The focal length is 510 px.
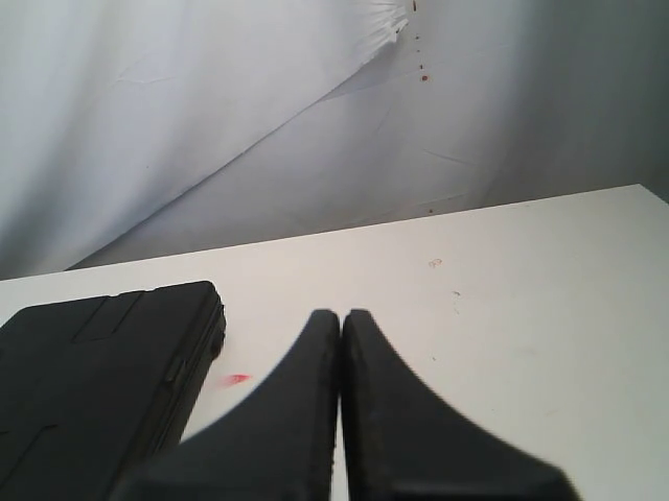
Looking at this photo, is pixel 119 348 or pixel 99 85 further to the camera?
pixel 99 85

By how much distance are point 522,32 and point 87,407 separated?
30.67 inches

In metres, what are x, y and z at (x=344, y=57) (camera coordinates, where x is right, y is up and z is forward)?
(0.018, 0.277, 0.828)

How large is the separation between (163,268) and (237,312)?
0.645 feet

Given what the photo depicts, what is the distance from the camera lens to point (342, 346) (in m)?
0.101

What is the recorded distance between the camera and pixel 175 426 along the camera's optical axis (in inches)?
15.77

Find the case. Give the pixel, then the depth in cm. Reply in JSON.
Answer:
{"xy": [95, 377], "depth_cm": 41.2}

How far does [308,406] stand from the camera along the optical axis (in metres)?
0.075

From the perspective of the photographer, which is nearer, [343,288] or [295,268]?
[343,288]

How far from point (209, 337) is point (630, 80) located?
0.764 metres

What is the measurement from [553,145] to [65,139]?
33.21 inches

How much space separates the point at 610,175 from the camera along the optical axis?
2.981 ft

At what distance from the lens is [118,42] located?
0.828 meters

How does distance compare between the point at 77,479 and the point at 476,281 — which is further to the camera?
the point at 476,281

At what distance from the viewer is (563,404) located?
38.1 cm

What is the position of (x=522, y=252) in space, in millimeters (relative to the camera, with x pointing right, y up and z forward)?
(214, -25, 587)

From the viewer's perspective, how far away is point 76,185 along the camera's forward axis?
0.953 metres

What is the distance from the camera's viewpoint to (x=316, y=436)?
66mm
